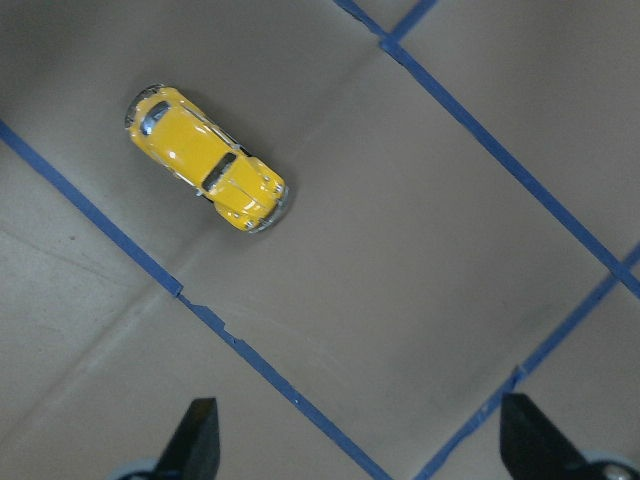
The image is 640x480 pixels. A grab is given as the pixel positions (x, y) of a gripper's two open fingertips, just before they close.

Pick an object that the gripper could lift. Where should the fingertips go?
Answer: [[175, 193], [235, 120]]

